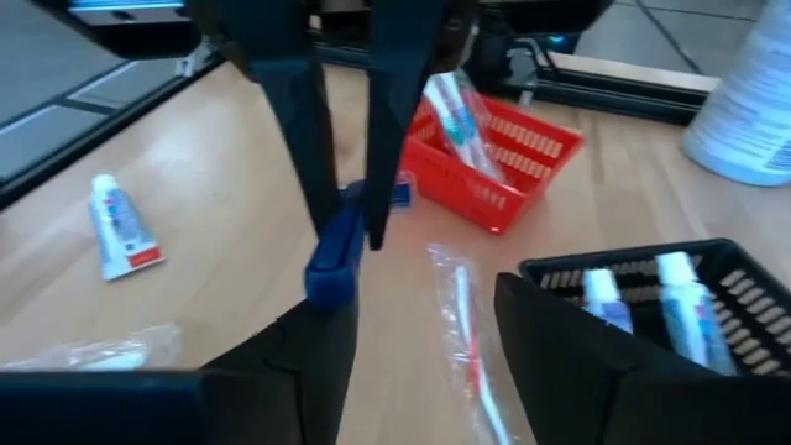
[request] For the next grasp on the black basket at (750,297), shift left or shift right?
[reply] Right, no doubt.
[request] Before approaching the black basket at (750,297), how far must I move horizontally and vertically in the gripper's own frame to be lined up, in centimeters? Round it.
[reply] Move 21 cm to the right and 8 cm down.
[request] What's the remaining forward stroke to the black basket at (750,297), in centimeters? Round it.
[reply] About 12 cm along the axis.
